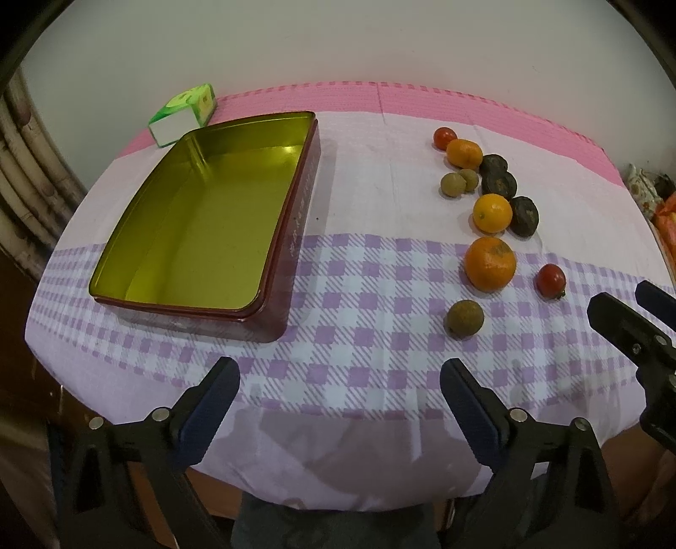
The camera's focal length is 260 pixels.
The point at 446,189 has a depth from the camera of 22.1 centimeters.
The distance between the lens and the point at 503,462 is 5.0 centimeters.
Looking through the camera, the point at 461,471 is about 12.1 centimeters away.
